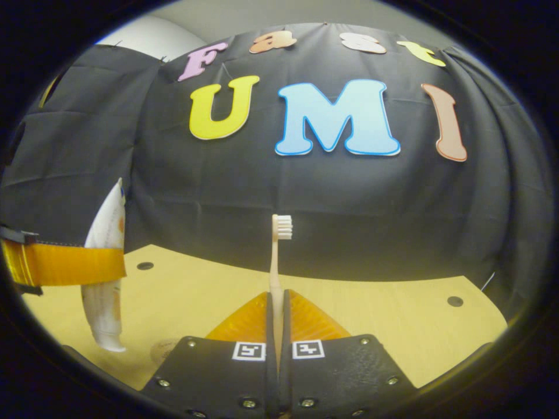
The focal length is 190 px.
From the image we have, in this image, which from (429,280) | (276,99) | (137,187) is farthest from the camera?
(137,187)

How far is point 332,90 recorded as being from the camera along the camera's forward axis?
460 mm

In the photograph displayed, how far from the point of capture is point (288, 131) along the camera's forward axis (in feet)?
1.686

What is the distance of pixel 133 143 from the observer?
74.4cm

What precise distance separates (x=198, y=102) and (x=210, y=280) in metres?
0.716

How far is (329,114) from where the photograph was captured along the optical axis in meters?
0.472

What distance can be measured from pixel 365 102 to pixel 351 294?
57.6cm

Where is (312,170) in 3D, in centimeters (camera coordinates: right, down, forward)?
(8.8, -11.9, 50.0)

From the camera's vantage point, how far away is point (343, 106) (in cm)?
45.4

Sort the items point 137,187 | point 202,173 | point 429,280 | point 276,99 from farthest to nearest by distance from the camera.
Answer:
1. point 137,187
2. point 202,173
3. point 276,99
4. point 429,280

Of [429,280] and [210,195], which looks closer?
[429,280]

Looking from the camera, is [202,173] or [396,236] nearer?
[396,236]

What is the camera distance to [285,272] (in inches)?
21.16

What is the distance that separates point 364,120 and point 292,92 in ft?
0.785

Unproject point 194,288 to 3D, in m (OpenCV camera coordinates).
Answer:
(-0.186, 0.190, 0.354)

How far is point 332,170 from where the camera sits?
484 millimetres

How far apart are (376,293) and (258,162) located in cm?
50.9

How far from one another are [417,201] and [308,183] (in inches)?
12.13

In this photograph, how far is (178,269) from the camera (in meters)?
0.442

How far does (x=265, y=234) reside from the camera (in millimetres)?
549

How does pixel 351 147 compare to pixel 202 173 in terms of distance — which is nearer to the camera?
pixel 351 147

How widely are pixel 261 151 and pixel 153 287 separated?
1.634 ft

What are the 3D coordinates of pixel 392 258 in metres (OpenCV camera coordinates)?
(0.313, 0.144, 0.448)
